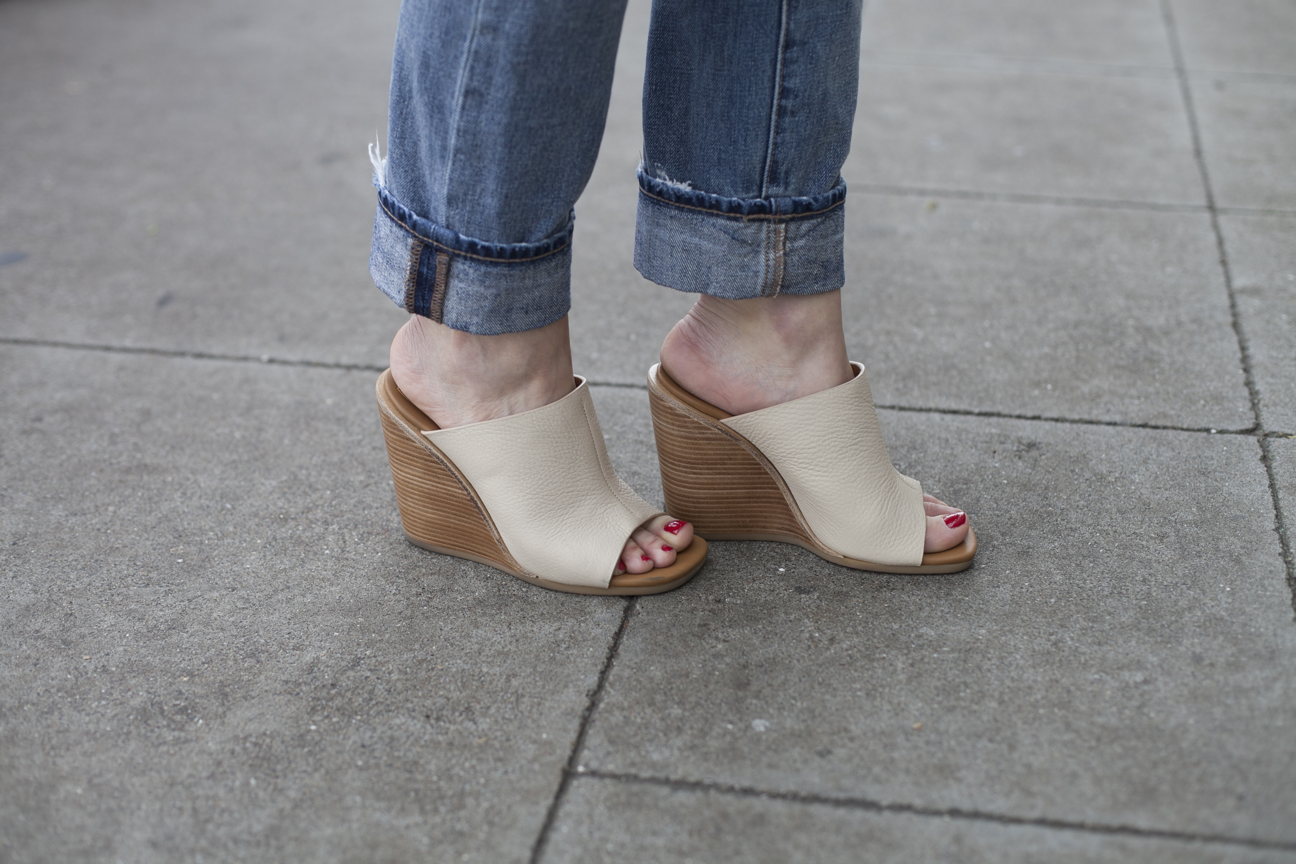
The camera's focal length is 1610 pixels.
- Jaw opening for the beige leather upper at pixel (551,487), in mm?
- 94 mm.
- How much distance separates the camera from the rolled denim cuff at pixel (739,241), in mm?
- 1079 mm.
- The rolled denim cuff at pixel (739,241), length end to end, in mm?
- 138 mm.
